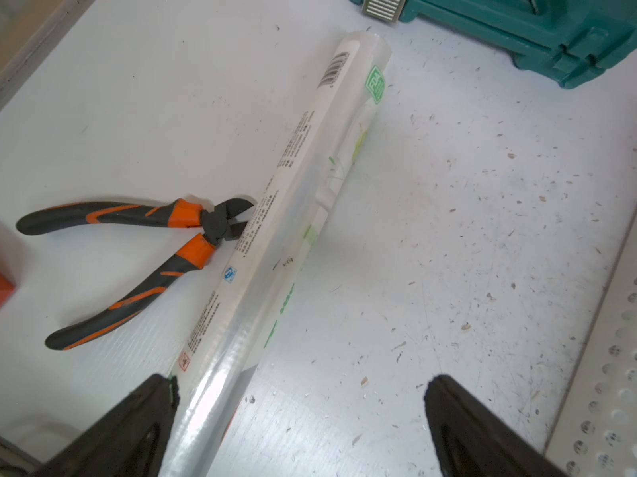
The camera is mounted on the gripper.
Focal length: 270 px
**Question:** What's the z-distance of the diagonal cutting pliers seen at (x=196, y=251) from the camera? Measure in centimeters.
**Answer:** It's roughly 18.2 centimeters from the lens.

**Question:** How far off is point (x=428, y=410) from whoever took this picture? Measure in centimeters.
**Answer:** It's roughly 10.1 centimeters from the lens.

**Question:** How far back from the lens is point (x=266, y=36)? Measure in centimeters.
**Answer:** Maybe 23.0 centimeters.

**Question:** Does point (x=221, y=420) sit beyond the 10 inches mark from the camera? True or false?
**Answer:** False

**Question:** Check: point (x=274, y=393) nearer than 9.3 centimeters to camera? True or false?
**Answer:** False

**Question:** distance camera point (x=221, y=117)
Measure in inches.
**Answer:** It's 8.5 inches away.

